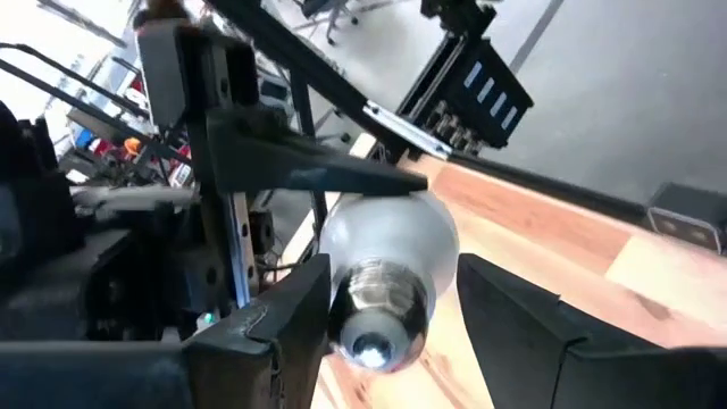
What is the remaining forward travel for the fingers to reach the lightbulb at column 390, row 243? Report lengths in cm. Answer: 1.3 cm
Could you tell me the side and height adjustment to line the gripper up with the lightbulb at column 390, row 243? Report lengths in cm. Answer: 0.2 cm left; 0.3 cm up
